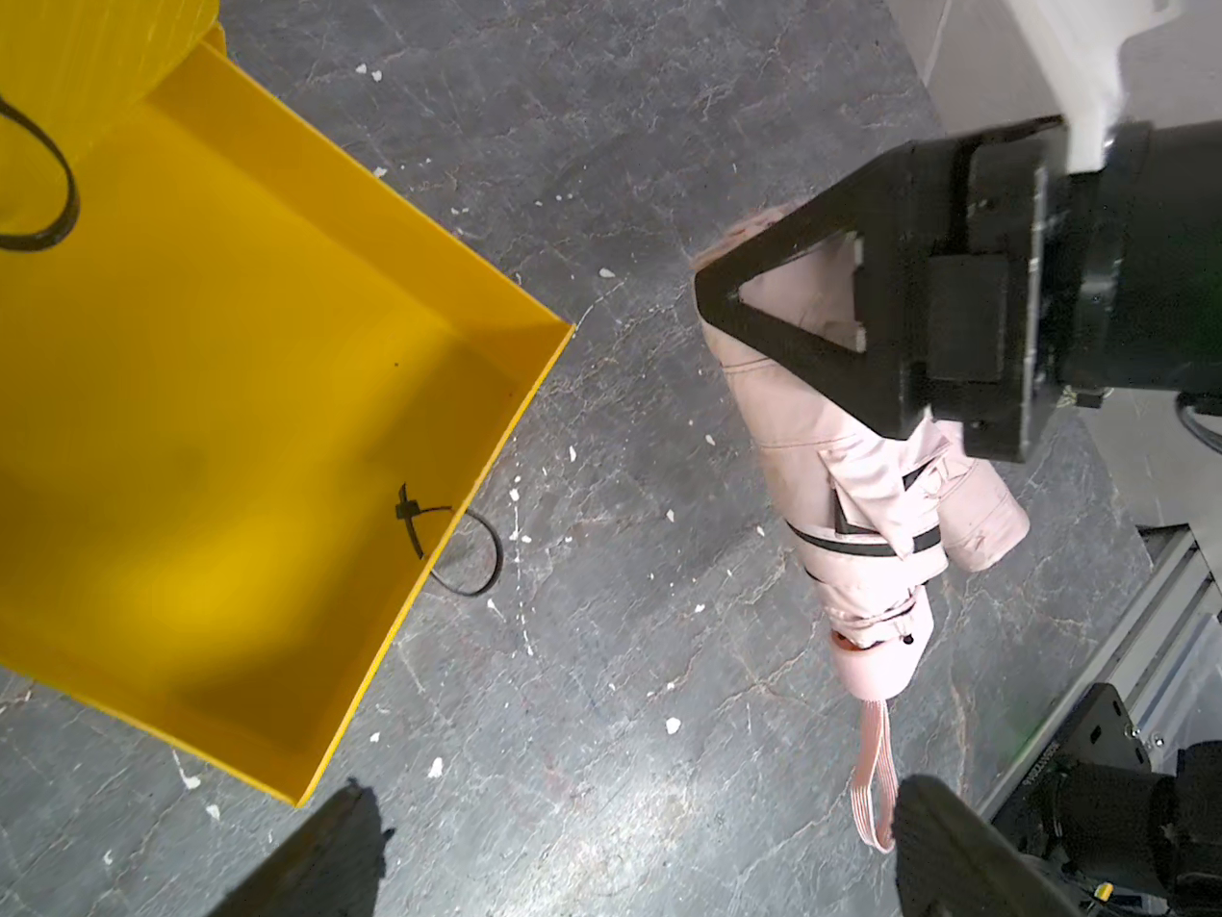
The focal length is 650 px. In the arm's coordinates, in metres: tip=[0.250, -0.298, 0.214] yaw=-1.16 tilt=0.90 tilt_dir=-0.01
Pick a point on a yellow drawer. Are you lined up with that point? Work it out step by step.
Yellow drawer: pixel (105, 478)
Where the gripper would land if lowered straight down: (415, 743)
Offset right in the picture: about -0.119 m
Offset up in the picture: about 0.088 m
Picture right, in the arm's axes = (cos(yaw), sin(yaw)) = (cos(-1.16), sin(-1.16)) = (0.399, -0.917)
Picture up, in the arm's axes = (-sin(yaw), cos(yaw)) = (0.917, 0.399)
Move = offset right * picture right + offset up * picture up = -0.119 * (0.399, -0.917) + 0.088 * (0.917, 0.399) = (0.033, 0.144) m
Target = tip + move = (0.250, -0.298) + (0.033, 0.144) = (0.283, -0.154) m
Length of the move = sqrt(0.033^2 + 0.144^2) = 0.148 m
Lined up (within 0.02 m)? 0.148 >= 0.02, so no
